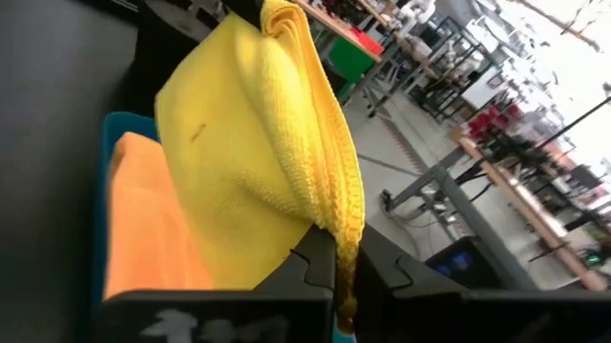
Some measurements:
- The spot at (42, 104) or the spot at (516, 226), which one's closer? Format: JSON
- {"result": "spot at (42, 104)"}
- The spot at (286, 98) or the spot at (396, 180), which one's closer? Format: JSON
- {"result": "spot at (286, 98)"}
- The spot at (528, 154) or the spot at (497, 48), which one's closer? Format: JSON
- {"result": "spot at (528, 154)"}
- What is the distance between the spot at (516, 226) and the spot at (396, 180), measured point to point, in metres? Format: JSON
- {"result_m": 1.06}
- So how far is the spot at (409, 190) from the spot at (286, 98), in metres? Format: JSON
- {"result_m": 2.81}
